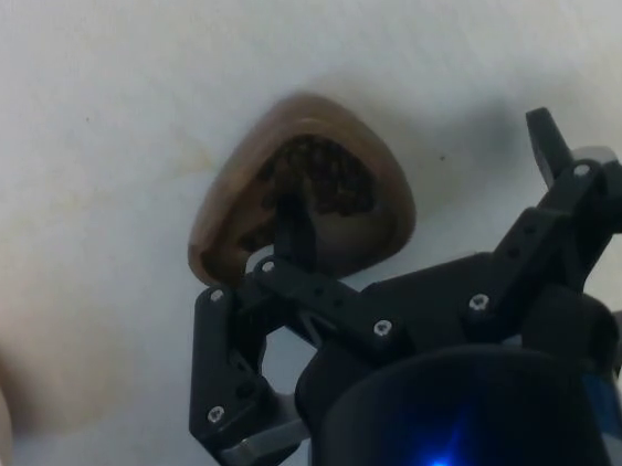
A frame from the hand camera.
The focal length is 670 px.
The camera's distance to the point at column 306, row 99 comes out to 250 mm.
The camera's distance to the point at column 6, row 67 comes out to 249 mm.
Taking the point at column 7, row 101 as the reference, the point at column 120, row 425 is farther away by 96 mm.
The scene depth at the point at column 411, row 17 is 241 mm.
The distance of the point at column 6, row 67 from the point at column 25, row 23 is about 19 mm.
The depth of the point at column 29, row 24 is 241 mm.
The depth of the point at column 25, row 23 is 241 mm.
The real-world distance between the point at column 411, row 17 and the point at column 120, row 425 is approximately 247 mm.
